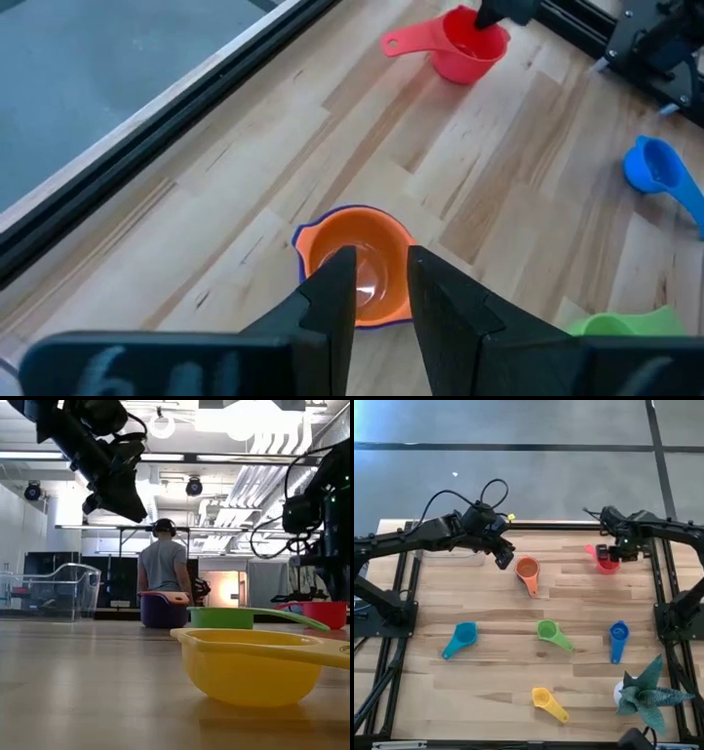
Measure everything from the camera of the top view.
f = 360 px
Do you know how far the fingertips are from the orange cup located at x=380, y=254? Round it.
16 centimetres
